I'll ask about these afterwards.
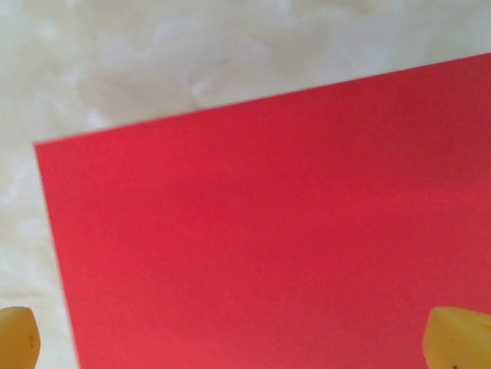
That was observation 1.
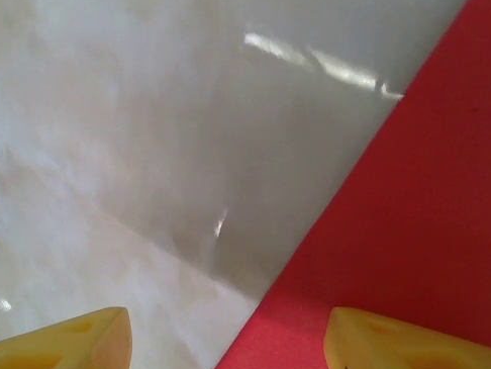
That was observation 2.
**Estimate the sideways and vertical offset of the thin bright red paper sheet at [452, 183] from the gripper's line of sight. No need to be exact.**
right by 4 cm, then up by 4 cm

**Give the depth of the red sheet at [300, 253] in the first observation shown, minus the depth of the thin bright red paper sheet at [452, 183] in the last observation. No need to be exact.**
8 cm

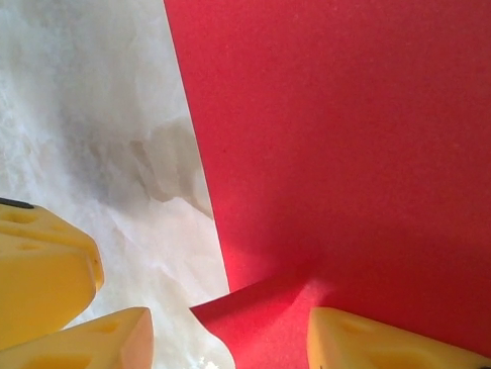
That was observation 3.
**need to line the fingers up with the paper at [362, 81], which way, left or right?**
right

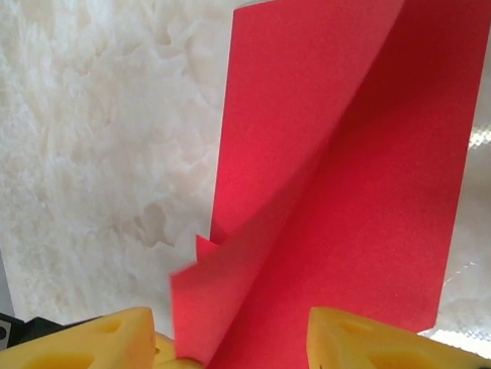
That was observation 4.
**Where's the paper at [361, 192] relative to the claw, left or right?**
right

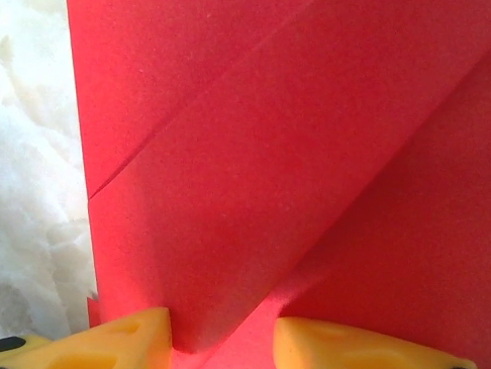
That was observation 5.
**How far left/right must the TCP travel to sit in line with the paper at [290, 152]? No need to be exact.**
right by 1 cm

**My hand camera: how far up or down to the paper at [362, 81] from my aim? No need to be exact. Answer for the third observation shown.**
up by 6 cm

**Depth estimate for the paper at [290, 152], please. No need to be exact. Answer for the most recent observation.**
about 7 cm

